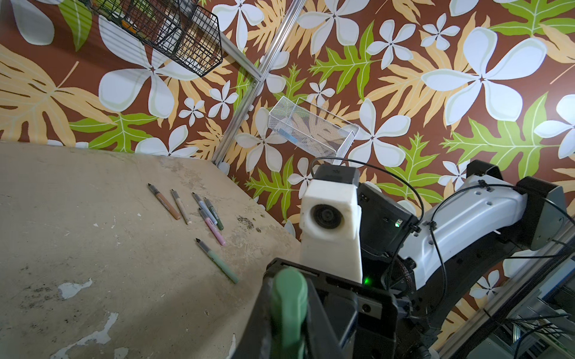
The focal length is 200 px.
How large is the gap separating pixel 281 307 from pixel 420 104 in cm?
74.6

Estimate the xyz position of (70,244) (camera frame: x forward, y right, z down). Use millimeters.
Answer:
(284, -305, 88)

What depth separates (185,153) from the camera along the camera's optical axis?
0.761 m

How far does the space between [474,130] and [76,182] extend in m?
0.962

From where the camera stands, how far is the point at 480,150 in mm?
572

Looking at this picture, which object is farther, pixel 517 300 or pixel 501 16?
pixel 501 16

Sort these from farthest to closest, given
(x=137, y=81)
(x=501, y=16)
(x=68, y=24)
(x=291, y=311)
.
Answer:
(x=501, y=16) → (x=137, y=81) → (x=68, y=24) → (x=291, y=311)

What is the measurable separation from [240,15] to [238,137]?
1.349ft

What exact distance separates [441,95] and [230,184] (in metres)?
0.745

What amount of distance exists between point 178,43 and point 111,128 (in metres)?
0.266

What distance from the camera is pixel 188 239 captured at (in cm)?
41.9

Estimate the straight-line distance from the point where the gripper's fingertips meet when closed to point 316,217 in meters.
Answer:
0.048

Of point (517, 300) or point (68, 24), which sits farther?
point (517, 300)

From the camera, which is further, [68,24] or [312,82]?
[312,82]

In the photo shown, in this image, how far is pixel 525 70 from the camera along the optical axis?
1.763ft

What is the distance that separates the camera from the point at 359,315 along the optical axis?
147 millimetres

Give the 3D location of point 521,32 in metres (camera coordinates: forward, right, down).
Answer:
(0.540, 0.630, -0.364)

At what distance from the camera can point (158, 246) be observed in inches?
14.31

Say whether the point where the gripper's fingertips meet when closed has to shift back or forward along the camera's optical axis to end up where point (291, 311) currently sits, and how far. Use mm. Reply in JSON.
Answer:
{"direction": "back", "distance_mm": 31}

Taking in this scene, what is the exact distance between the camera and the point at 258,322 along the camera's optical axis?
6.7cm

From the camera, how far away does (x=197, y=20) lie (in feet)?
1.671

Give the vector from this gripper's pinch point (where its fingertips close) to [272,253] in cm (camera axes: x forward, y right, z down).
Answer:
(46.1, -3.7, 14.5)

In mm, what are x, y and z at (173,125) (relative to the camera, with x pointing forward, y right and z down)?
(657, -368, -158)

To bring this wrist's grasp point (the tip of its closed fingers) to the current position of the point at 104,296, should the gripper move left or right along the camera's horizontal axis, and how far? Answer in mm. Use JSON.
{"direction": "left", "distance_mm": 232}

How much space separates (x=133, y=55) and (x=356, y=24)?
2.249 ft

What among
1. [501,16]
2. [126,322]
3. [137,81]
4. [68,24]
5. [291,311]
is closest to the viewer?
[291,311]

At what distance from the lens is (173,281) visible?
12.80 inches
